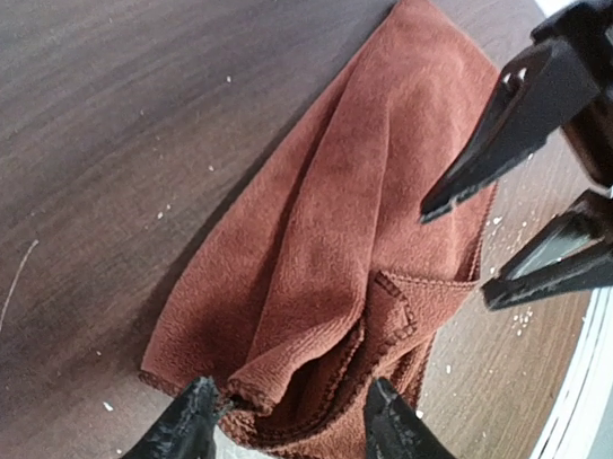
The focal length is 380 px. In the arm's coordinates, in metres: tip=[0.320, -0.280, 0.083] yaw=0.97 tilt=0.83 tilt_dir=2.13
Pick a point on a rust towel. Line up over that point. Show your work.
Rust towel: pixel (318, 290)
Where the gripper would land: (260, 384)
Offset right in the image ≈ 0.035 m
Offset up in the image ≈ 0.035 m
Image right, in the arm's axes = (cos(yaw), sin(yaw)) = (cos(0.97), sin(0.97)) = (0.565, 0.825)
Image up, in the arm's axes = (-sin(yaw), cos(yaw)) = (-0.825, 0.565)
Move = offset right × image right + offset up × image up = 0.035 × (0.565, 0.825) + 0.035 × (-0.825, 0.565) = (-0.009, 0.049) m
New position = tip + move = (0.320, -0.280) + (-0.009, 0.049) = (0.311, -0.231) m
Distance to move = √((-0.009)² + 0.049²) = 0.050 m
Lined up already (within 0.02 m)? 0.050 ≥ 0.02, so no
